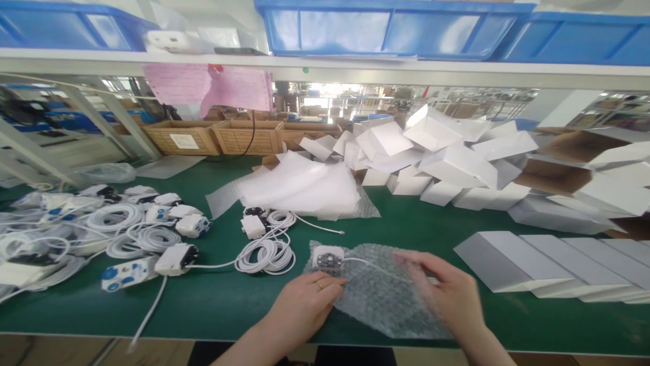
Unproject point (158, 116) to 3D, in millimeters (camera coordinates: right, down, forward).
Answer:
(-1181, -624, 1123)

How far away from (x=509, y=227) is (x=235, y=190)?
85.0 centimetres

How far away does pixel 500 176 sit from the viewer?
0.522m

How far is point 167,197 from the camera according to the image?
448mm

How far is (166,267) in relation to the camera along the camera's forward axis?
0.292 meters

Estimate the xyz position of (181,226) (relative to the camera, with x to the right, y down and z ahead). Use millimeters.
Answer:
(-335, 135, 370)

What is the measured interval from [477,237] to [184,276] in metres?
0.614

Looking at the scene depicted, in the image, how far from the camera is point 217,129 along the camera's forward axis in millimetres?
798

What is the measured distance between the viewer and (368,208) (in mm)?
528

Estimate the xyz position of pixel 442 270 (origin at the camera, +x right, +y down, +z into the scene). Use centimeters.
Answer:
(15.8, 15.7, 23.3)

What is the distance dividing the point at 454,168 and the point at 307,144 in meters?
0.488

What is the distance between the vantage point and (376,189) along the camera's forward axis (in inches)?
25.48

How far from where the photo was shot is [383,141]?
44.0 cm

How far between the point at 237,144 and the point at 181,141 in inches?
9.67

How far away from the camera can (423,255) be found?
26.4cm

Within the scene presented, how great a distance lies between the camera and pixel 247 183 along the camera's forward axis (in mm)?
503

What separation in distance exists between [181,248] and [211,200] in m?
0.224
